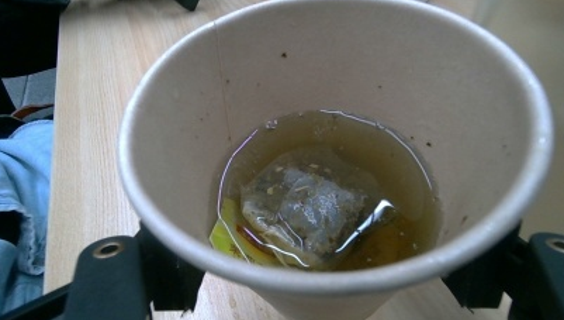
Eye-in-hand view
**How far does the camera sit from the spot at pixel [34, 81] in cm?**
143.8 centimetres

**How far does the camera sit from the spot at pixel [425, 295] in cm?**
15.0 centimetres

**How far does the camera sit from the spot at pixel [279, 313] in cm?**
15.0 centimetres

